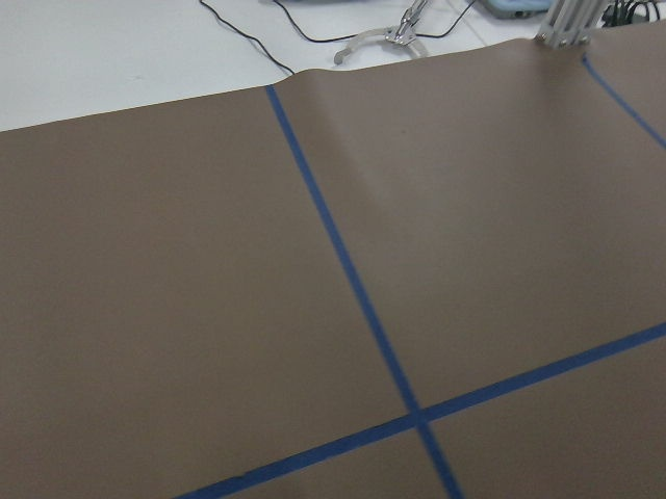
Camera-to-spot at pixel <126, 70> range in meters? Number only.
0.716

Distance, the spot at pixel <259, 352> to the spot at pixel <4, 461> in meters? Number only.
0.185

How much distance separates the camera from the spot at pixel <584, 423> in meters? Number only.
0.359

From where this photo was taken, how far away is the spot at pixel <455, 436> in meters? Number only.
0.350

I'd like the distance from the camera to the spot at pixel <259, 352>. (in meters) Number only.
0.378

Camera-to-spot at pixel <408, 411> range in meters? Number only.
0.359

